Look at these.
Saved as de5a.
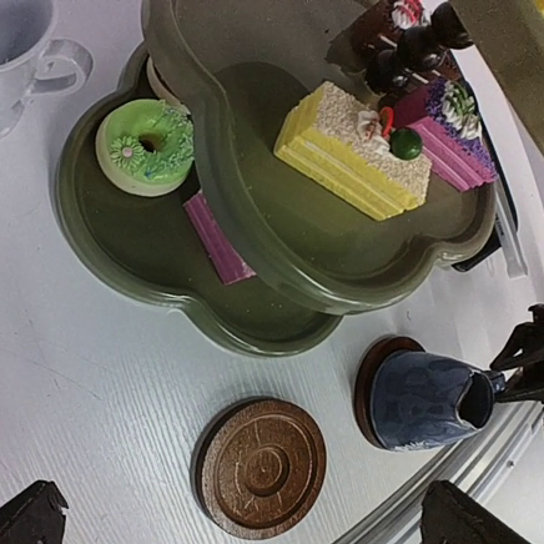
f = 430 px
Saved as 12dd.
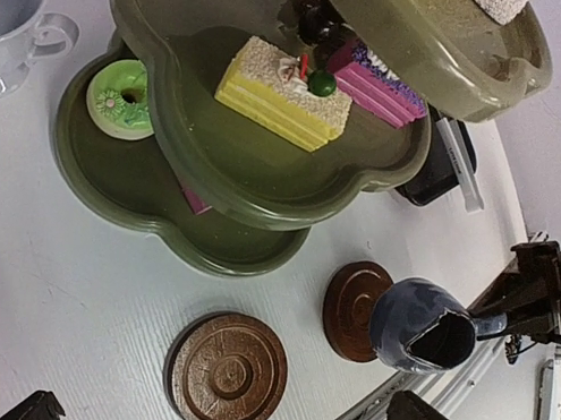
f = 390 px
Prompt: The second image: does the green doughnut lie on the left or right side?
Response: left

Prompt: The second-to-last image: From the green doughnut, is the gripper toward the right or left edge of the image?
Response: right

